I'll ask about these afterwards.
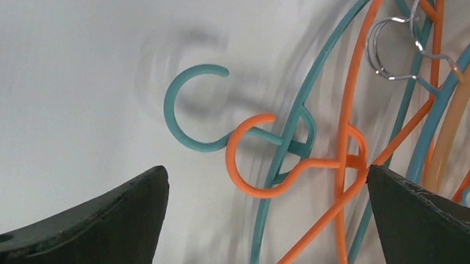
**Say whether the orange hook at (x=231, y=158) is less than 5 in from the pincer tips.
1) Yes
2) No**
1)

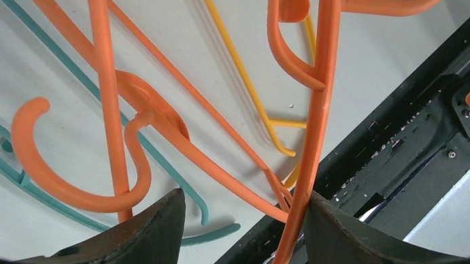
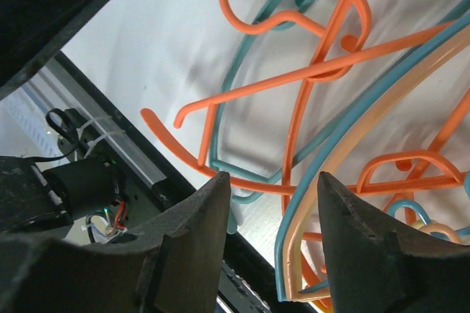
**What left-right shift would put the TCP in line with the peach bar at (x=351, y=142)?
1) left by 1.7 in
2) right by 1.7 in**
2)

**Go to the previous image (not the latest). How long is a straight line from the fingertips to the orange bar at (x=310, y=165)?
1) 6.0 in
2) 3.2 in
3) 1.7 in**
3)

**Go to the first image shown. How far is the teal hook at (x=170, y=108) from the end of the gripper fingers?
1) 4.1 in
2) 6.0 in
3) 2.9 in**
1)

